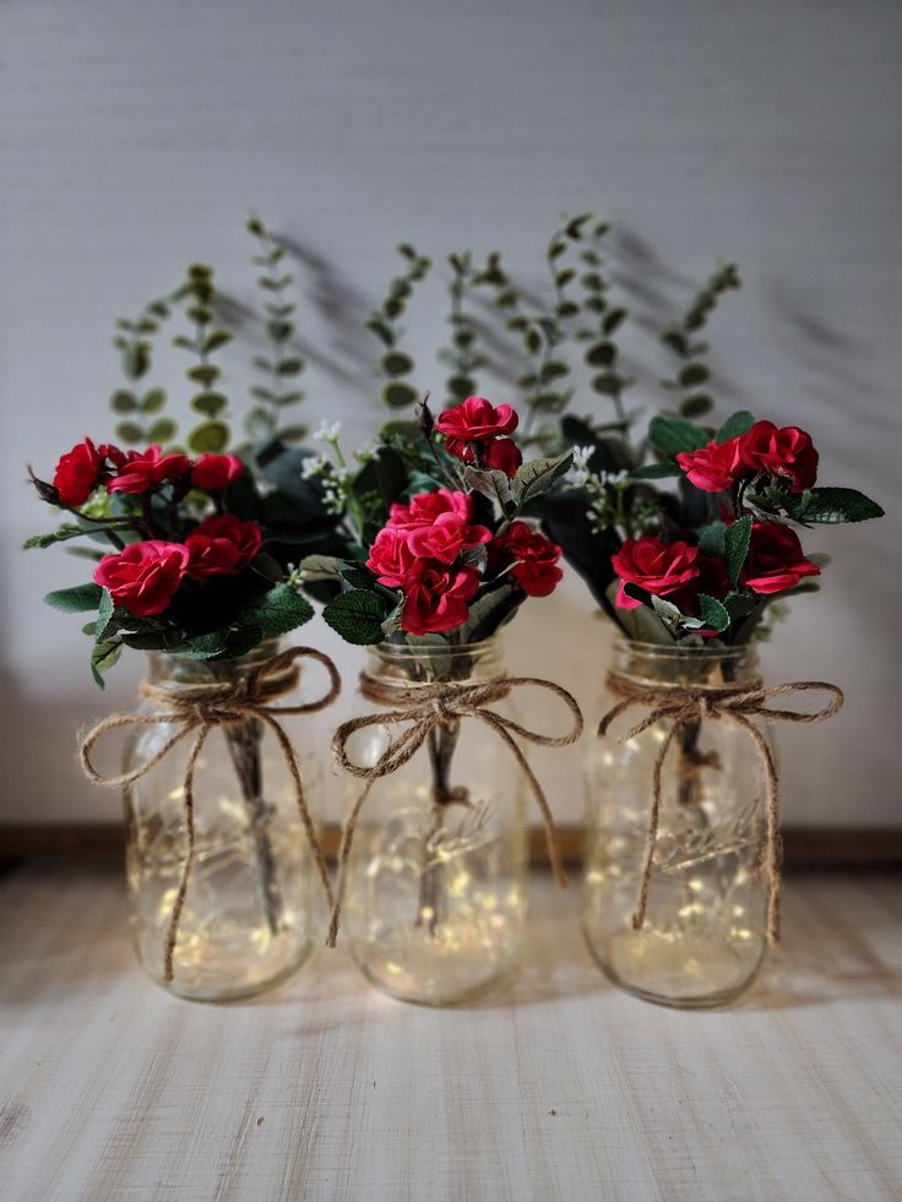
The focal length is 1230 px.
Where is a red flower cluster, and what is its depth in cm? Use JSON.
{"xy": [708, 571], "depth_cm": 54.0}
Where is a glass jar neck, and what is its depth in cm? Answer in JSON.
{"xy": [685, 664], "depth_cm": 57.3}
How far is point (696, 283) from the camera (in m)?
0.651
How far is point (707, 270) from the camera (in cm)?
65.0
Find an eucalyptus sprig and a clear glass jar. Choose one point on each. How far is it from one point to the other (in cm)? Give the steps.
Eucalyptus sprig: at (278, 346), depth ≈ 65.8 cm
Clear glass jar: at (689, 838), depth ≈ 60.6 cm
Offset in the image plane ≈ 33.0 cm
Depth offset = 65.8 - 60.6 = 5.2 cm
Total distance = √(offset in the image plane² + depth offset²) = √(33.0² + 5.2²) = 33.4 cm
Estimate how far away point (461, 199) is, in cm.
64.5
